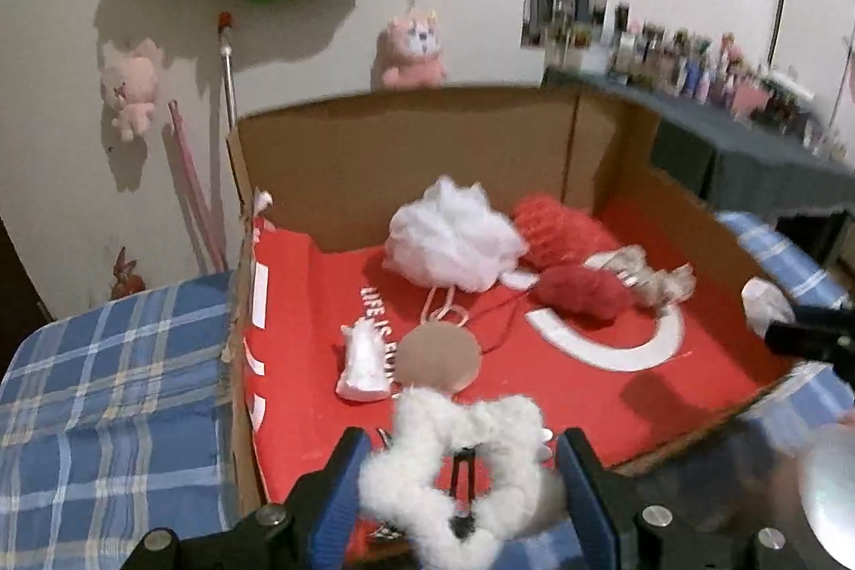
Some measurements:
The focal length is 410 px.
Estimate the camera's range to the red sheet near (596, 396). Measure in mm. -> That's 249 mm.
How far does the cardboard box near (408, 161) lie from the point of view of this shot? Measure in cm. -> 30.8 cm or so.
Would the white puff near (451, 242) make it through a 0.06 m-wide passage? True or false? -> false
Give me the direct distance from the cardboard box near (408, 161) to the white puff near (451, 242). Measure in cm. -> Around 9.5 cm, point to point.
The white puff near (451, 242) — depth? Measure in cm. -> Approximately 26.7 cm.
